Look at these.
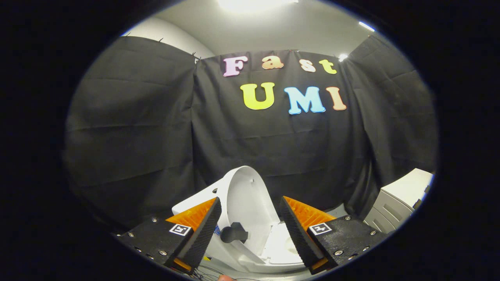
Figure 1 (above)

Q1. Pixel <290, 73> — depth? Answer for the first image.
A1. Depth: 1.110 metres.

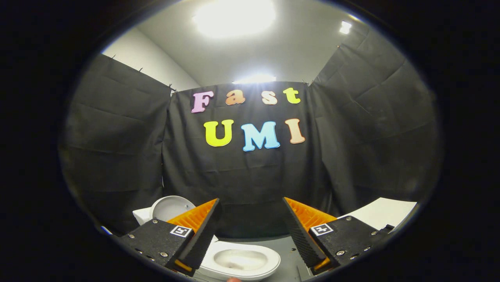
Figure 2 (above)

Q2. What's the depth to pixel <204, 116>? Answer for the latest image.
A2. Its depth is about 1.346 metres.

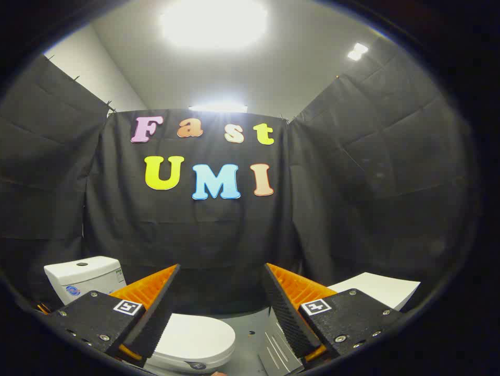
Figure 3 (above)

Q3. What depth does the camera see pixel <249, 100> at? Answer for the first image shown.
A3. That's 1.115 metres.

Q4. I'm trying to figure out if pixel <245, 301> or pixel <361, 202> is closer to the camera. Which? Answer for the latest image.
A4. Pixel <361, 202> is closest.

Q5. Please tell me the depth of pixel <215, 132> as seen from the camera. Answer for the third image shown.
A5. Maybe 1.455 metres.

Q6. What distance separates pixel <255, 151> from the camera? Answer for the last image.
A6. It's roughly 1.470 metres from the lens.

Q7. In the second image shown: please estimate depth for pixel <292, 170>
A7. I'd say 1.116 metres.

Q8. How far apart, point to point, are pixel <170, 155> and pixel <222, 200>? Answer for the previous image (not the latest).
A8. Roughly 0.729 metres in a straight line.

